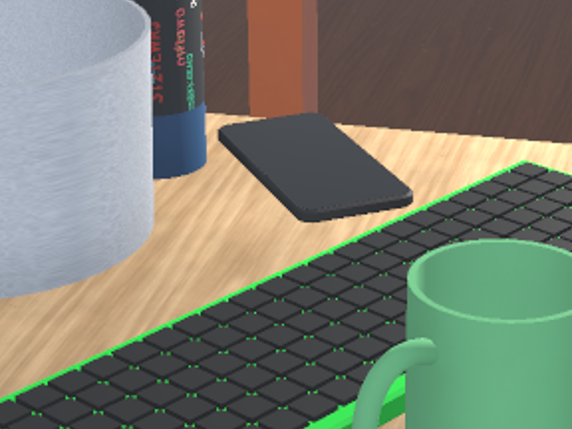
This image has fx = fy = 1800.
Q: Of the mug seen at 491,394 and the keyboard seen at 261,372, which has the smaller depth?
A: the mug
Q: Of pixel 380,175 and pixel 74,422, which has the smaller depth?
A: pixel 74,422
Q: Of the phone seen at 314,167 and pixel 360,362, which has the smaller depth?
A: pixel 360,362
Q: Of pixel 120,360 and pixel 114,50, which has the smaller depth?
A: pixel 120,360
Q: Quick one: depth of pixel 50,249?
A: 93.2 centimeters
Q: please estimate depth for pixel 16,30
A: 107.2 centimeters
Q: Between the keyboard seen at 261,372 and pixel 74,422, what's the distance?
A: 9.0 centimeters
